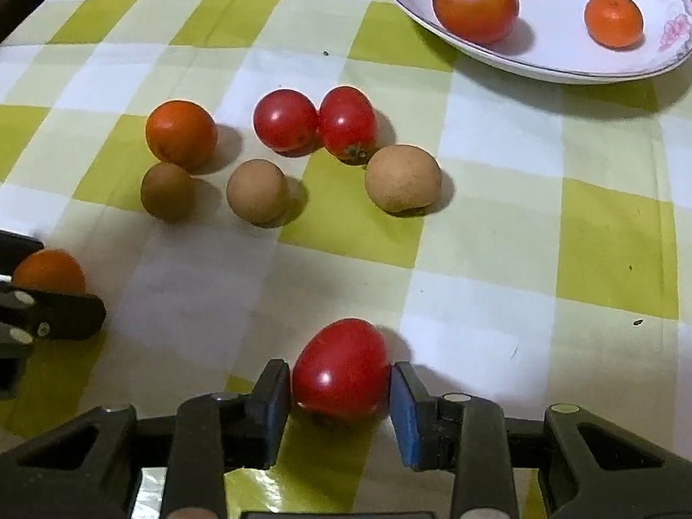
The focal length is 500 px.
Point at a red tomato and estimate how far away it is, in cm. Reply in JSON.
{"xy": [342, 371], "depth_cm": 13.3}
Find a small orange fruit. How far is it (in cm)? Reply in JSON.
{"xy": [49, 268], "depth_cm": 17.1}
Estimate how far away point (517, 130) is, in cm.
21.4
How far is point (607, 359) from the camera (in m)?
0.16
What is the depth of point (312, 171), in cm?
21.5
